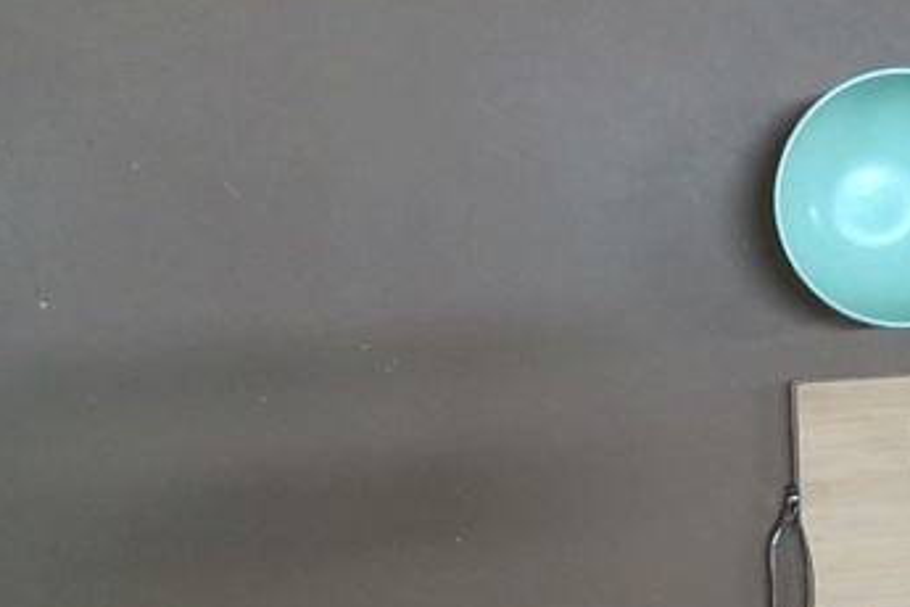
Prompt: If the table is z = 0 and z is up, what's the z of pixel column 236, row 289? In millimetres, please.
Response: 0 millimetres

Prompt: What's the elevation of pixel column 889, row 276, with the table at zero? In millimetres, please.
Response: 19 millimetres

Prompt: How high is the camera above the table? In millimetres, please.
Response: 575 millimetres

